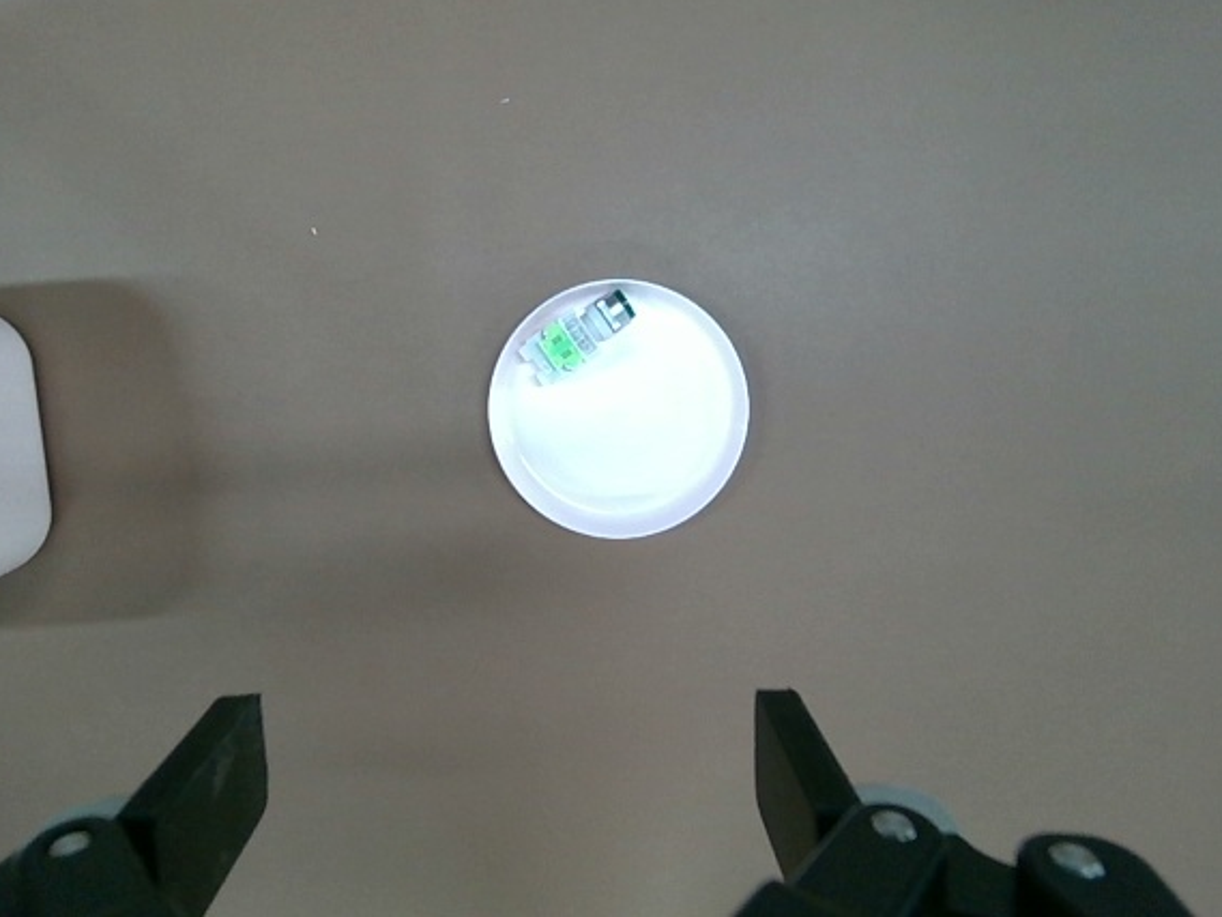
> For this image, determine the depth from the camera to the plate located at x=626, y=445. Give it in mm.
Around 607 millimetres
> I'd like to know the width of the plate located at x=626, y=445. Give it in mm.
Around 186 millimetres
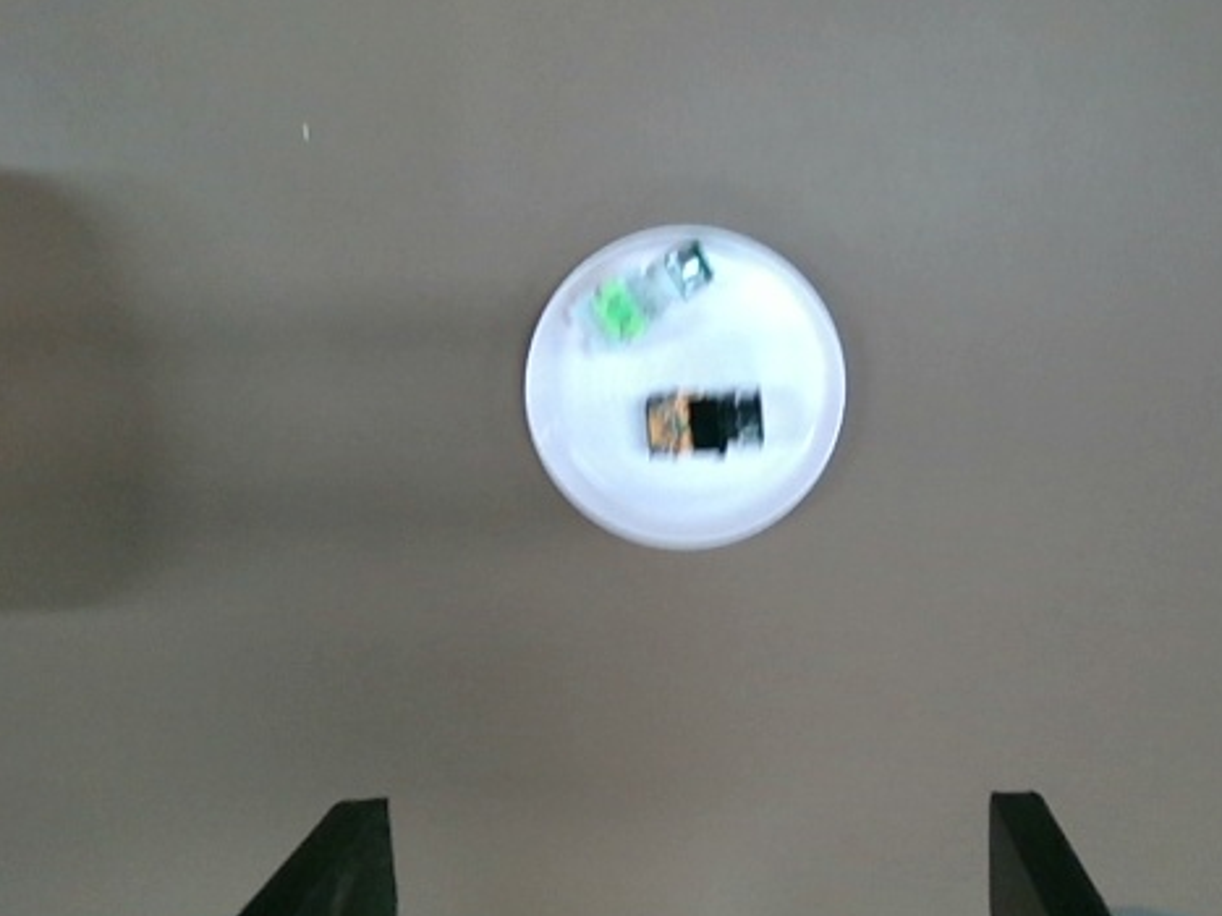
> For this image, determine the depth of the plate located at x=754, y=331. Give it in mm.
Around 595 millimetres
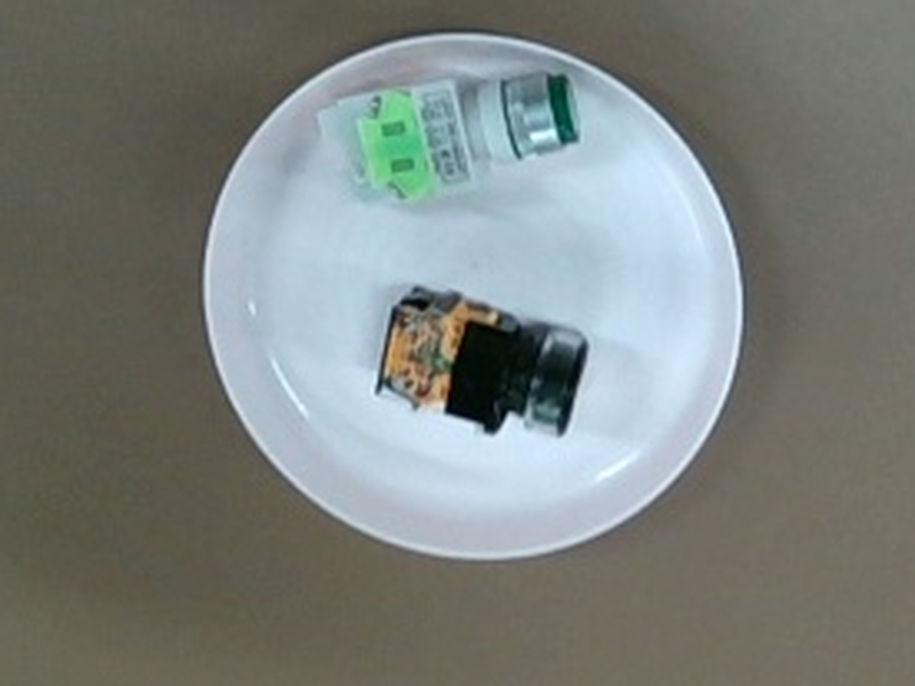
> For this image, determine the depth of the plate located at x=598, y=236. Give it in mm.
Around 442 millimetres
